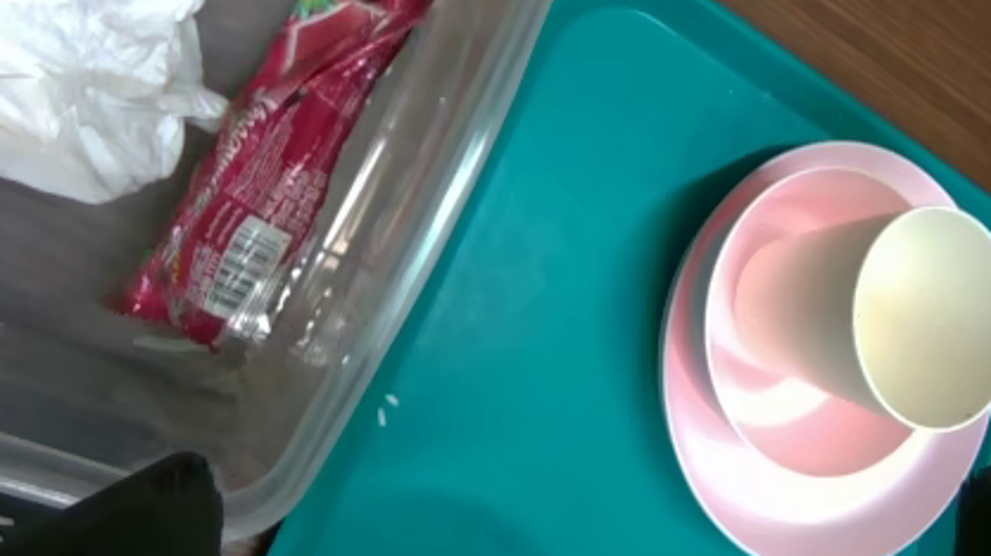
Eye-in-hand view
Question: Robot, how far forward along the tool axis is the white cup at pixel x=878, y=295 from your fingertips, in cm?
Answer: 14.7cm

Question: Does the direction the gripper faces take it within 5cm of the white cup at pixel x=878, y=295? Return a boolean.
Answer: False

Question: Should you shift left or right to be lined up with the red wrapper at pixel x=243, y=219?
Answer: Left

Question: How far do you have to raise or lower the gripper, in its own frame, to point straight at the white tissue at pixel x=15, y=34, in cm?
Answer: 2.8cm up

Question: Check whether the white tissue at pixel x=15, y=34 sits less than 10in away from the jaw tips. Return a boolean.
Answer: True

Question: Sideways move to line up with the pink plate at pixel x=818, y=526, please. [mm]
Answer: 101mm right

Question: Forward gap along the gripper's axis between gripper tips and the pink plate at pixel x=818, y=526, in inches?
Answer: 7.0in

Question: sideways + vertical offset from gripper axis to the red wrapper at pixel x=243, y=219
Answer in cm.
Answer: 10.9cm left, then 3.3cm down

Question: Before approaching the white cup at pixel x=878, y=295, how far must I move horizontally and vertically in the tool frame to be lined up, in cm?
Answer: 9.4cm right, then 6.1cm down

